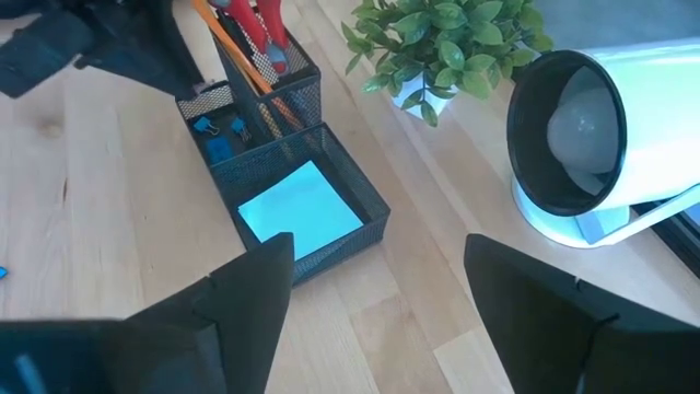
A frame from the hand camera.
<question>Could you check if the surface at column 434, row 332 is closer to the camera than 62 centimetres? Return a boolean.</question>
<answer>True</answer>
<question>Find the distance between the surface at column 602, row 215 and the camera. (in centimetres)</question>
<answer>It's roughly 29.1 centimetres from the lens.</answer>
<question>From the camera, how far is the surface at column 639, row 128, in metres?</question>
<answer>0.185 metres or so.</answer>
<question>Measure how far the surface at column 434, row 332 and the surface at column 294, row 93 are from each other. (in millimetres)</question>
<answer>I'd say 211 millimetres.</answer>
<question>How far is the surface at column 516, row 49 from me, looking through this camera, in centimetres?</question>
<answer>Its depth is about 28.5 centimetres.</answer>
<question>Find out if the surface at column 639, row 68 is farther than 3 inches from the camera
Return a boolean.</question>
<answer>True</answer>
